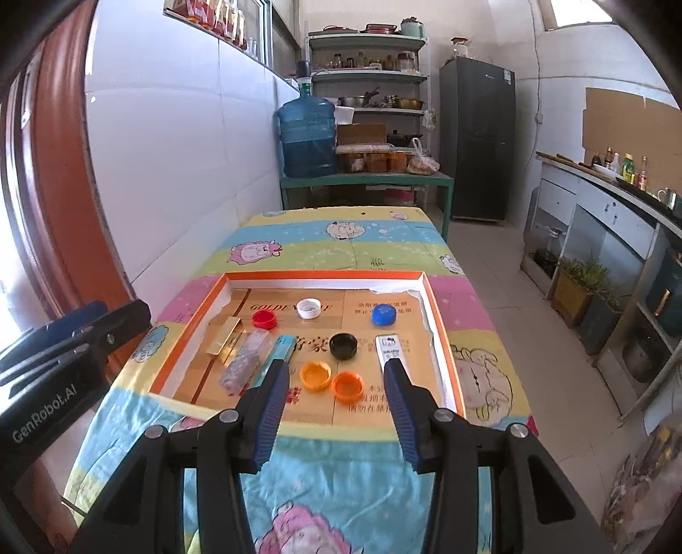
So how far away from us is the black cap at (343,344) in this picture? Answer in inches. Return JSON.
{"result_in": 11.0}
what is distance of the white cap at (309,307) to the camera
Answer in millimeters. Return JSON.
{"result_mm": 348}
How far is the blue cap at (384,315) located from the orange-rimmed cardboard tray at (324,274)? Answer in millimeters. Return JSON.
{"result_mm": 109}
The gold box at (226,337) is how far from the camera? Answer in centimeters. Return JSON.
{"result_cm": 28.5}
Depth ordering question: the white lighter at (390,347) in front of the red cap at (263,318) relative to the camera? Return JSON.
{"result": true}
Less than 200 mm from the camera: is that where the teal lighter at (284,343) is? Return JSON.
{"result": false}
